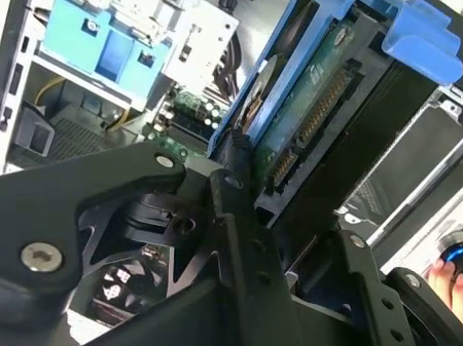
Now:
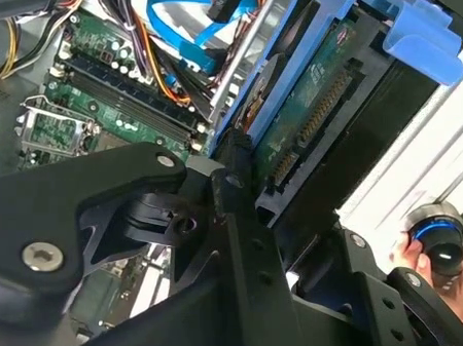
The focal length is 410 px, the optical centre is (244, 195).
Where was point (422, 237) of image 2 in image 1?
[454, 260]
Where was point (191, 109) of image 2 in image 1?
hidden
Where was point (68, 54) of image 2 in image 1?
[170, 114]
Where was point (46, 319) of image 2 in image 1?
on the gripper
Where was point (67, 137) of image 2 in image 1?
hidden
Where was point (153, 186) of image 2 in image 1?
on the gripper
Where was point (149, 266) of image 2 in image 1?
hidden
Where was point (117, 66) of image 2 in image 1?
[209, 122]
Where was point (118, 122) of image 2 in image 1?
hidden
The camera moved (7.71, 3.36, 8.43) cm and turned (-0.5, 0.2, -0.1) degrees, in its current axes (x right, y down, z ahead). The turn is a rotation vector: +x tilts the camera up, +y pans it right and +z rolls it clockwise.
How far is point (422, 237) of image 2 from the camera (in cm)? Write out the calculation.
Match in image 1: (454, 260)
Lens distortion: small
Without the rotation = (454, 260) rotated by (0.5, -0.2, 0.1) degrees = (452, 257)
Shift in x = 452 - 422 = 30 px
Pixels from centre = 452 - 244 = 208 px
Depth = (focal length · move right - pixels from centre · move ahead) / shift = (410 · 7.71 - 208 · 8.43) / 30 = (3161.1 - 1753.44) / 30 = 1407.66 / 30 = 46.9 cm
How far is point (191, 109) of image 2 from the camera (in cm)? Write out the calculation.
Match in image 1: hidden, so can't triangulate
Depth ≈ 40.0 cm
